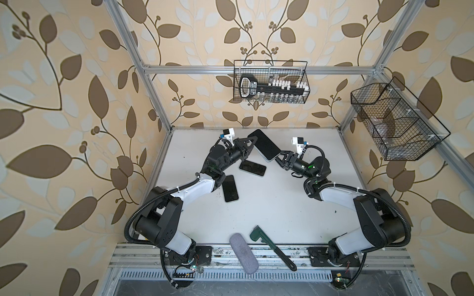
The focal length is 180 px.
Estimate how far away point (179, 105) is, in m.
1.13
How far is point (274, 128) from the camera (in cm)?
123.4
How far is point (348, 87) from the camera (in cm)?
102.1
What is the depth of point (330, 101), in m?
1.10
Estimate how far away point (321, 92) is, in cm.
105.0
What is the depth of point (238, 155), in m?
0.71
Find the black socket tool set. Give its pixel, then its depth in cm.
(274, 90), 85.0 cm
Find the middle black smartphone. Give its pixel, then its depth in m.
(244, 163), 1.046 m
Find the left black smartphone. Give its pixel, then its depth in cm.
(229, 186), 95.1 cm
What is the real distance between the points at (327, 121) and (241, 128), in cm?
58.1
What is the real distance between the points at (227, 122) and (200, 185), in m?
0.71
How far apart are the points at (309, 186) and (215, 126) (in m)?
0.78
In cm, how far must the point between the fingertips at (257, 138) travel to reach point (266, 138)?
3.7
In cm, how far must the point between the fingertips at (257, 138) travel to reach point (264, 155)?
8.6
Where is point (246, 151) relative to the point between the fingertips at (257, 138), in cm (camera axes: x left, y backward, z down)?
4.3, 5.2, 5.5
